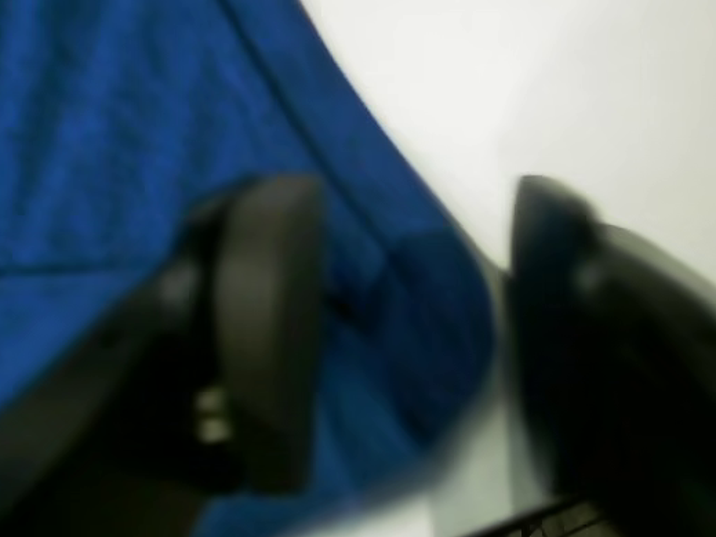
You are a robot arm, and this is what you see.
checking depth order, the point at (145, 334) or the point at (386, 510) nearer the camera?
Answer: I'd say the point at (145, 334).
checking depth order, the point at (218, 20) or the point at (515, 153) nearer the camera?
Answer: I'd say the point at (515, 153).
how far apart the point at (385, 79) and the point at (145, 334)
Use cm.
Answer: Around 8.8 cm, point to point.
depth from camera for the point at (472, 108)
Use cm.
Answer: I'd estimate 14.7 cm.
